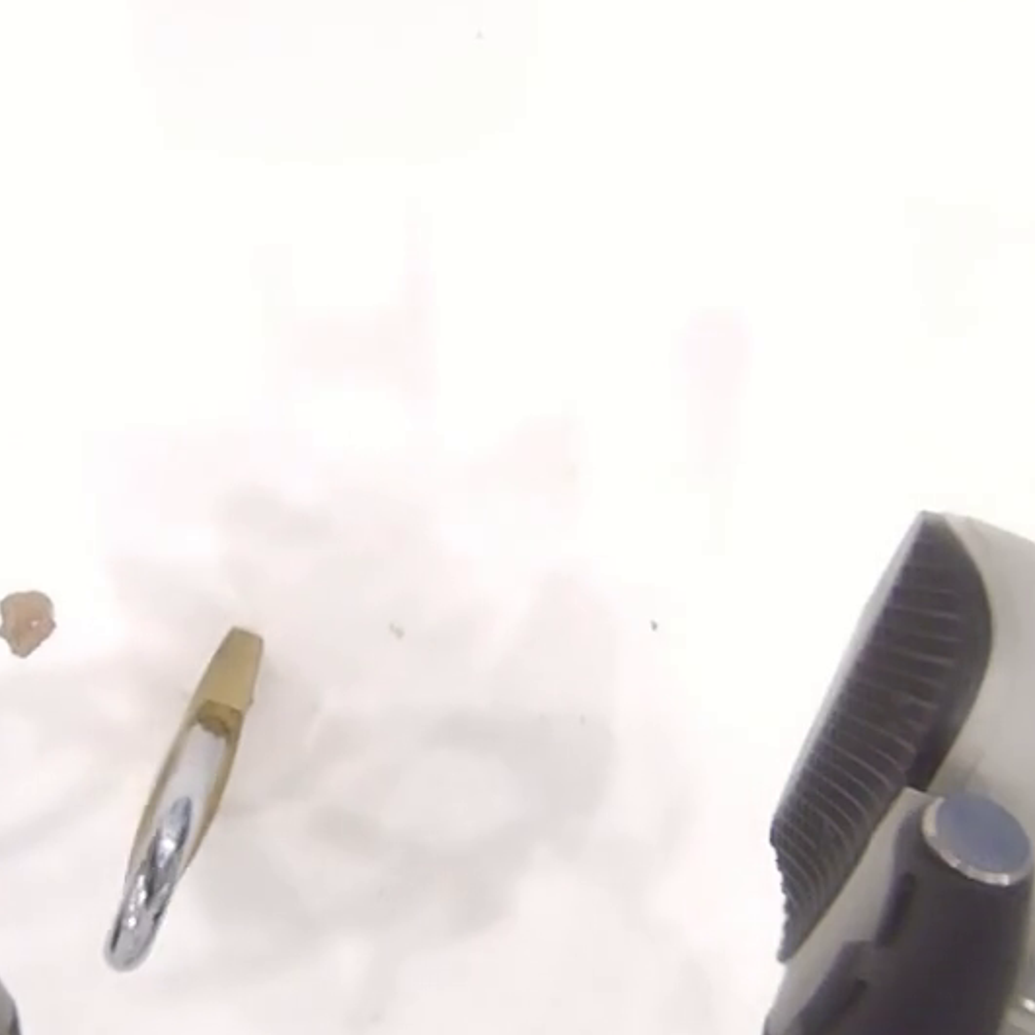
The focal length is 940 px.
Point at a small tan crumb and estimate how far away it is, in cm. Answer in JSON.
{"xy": [28, 622], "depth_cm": 18.8}
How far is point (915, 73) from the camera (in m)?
0.161
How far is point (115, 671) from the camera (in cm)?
19.2
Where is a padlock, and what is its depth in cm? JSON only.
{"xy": [182, 794], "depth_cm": 14.5}
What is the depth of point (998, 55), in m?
0.160
